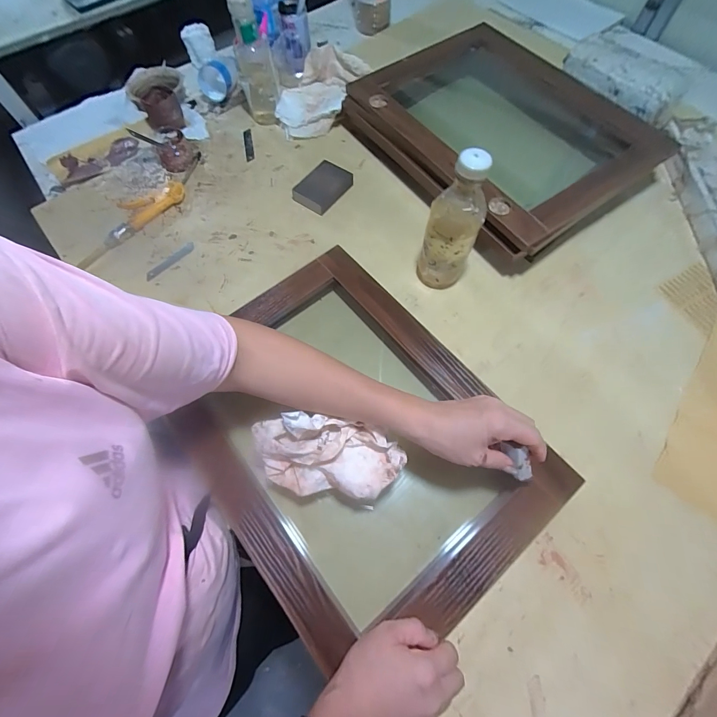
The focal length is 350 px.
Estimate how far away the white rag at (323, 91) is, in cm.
74.8
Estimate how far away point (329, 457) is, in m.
0.365
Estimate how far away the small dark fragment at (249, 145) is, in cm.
73.8
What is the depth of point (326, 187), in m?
0.651
